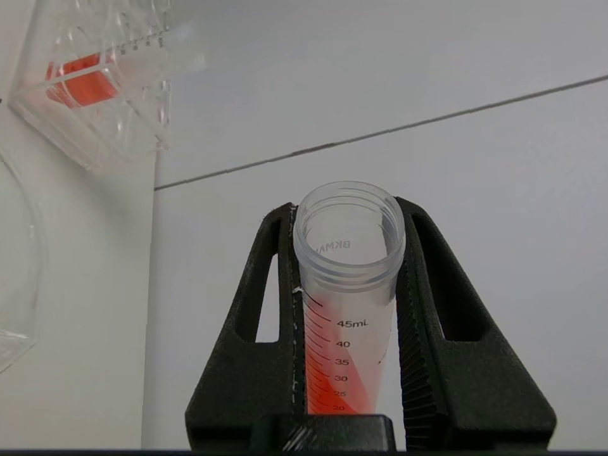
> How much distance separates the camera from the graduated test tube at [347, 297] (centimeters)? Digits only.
10.6
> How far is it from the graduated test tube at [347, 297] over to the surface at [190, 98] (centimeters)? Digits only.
44.6
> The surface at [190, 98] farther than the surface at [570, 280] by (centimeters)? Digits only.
18.2
